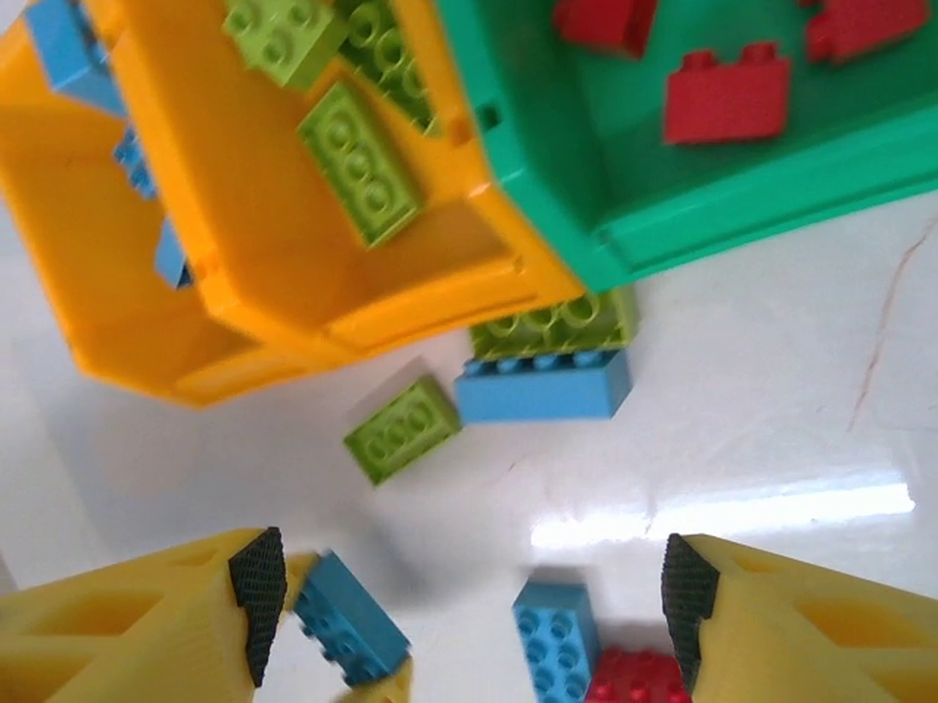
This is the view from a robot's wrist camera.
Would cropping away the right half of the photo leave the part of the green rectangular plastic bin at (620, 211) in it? no
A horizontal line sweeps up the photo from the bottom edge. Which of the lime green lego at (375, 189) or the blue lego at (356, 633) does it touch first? the blue lego
